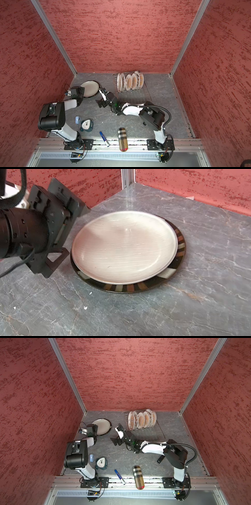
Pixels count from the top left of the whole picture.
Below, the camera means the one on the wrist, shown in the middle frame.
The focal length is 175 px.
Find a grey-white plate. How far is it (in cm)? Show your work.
Position in the image: (124, 247)
Edges: (71, 254), (177, 241)
Span in the image = √((177 − 71)² + (254 − 241)²) = 107 px
Physical span ≈ 20.1 cm
Depth = focal length × physical span ÷ span in the image = 175 × 20.1 ÷ 107 = 32.9 cm
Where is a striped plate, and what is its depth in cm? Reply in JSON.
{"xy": [126, 287], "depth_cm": 28.3}
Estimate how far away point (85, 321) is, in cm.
28.2
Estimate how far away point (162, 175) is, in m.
0.532
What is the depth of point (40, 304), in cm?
31.9
